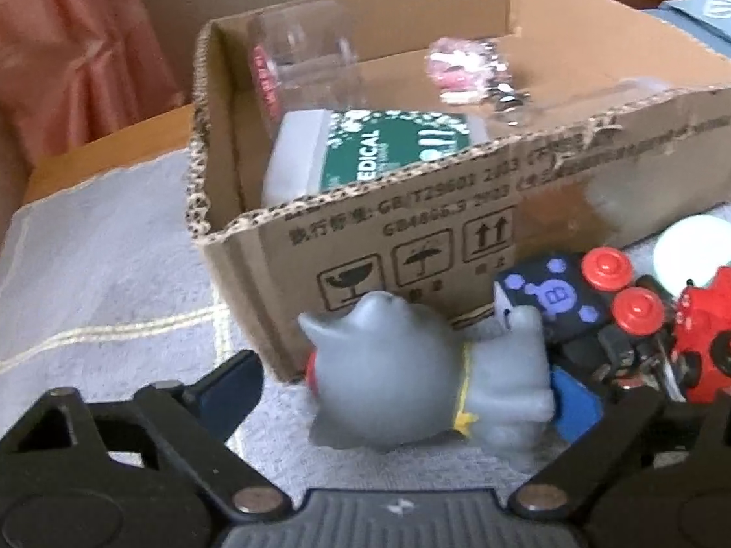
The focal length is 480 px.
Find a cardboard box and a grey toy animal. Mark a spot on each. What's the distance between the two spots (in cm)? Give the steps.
Cardboard box: pixel (619, 165), depth ≈ 16.3 cm
Grey toy animal: pixel (392, 376), depth ≈ 12.5 cm
Gap in the image plane ≈ 10.4 cm
Depth gap = 16.3 - 12.5 = 3.8 cm
Distance = √(gap in the image plane² + depth gap²) = √(10.4² + 3.8²) = 11.1 cm
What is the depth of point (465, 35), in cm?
37.2
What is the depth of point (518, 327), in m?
0.139
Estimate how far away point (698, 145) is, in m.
0.175
